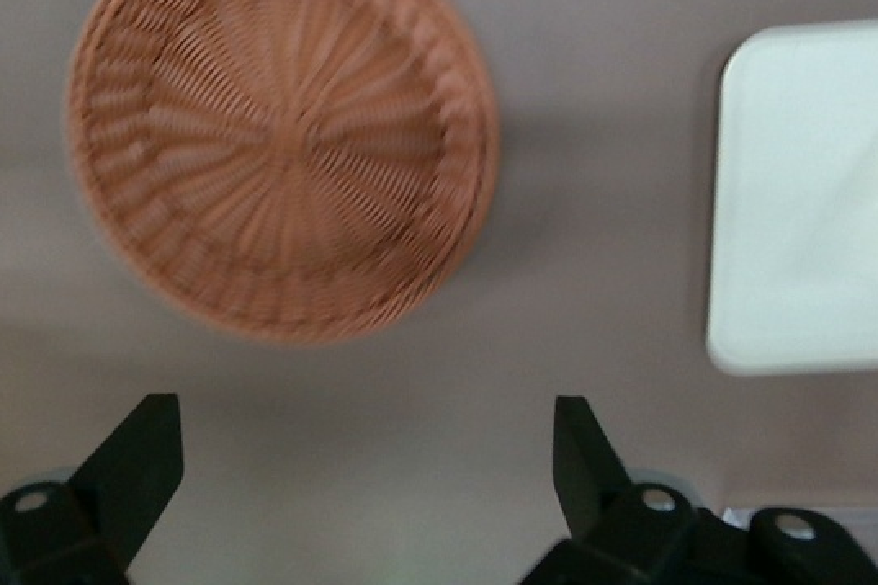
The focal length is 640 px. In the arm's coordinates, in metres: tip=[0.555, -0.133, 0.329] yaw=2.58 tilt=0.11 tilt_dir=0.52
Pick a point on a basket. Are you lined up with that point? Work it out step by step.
Basket: at (282, 123)
Spot straight below the gripper: (422, 161)
Offset right in the image ≈ -0.102 m
Offset up in the image ≈ 0.029 m
Image right, in the arm's axes = (cos(yaw), sin(yaw)) = (cos(2.58), sin(2.58)) = (-0.846, 0.533)
Image up, in the arm's axes = (-sin(yaw), cos(yaw)) = (-0.533, -0.846)
Move = offset right * image right + offset up * image up = -0.102 * (-0.846, 0.533) + 0.029 * (-0.533, -0.846) = (0.071, -0.079) m
Goal = tip + move = (0.555, -0.133) + (0.071, -0.079) = (0.626, -0.212) m
Distance to move = sqrt(0.071^2 + (-0.079)^2) = 0.106 m
Lined up (within 0.02 m)? 0.106 >= 0.02, so no
